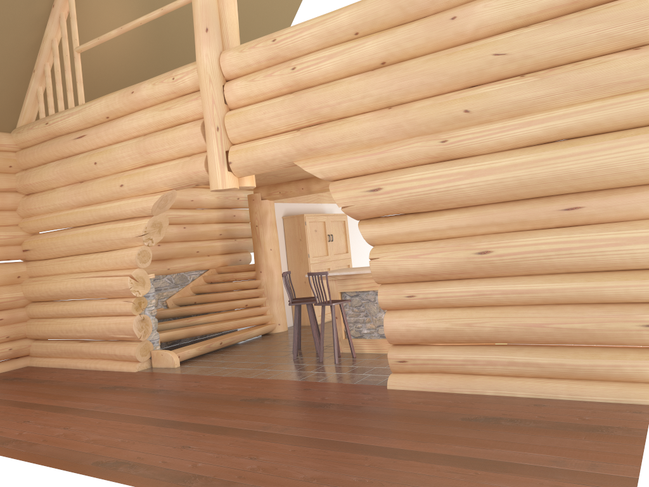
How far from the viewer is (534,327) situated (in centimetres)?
550

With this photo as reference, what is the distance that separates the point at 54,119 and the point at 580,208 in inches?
340

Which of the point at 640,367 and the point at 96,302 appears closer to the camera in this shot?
the point at 640,367

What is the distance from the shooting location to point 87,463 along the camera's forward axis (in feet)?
16.1

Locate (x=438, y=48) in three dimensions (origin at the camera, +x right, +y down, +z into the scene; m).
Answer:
(1.24, -2.12, 6.13)

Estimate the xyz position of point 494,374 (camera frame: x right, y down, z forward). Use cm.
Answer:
(176, 136, 582)

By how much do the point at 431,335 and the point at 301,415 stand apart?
1644 millimetres

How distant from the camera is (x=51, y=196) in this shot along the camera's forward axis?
9.94 m

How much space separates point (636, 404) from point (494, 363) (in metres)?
1.31

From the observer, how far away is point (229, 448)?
16.2ft

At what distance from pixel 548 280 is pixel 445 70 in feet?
7.90

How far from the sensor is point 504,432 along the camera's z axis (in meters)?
4.65

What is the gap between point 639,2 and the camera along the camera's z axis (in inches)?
195

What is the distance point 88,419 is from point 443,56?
5.60m

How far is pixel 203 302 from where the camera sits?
11450 millimetres

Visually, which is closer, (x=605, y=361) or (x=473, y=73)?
(x=605, y=361)

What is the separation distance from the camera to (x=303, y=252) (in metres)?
12.1

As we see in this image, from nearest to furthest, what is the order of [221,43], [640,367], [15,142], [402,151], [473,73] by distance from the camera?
[640,367] < [473,73] < [402,151] < [221,43] < [15,142]

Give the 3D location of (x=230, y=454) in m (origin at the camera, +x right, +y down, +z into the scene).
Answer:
(-0.80, 1.80, 4.78)

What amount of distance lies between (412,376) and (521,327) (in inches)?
54.0

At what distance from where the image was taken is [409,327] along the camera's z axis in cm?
625

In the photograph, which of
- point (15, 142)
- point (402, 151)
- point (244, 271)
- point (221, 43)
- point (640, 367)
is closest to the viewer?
point (640, 367)

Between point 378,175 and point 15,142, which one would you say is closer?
point 378,175
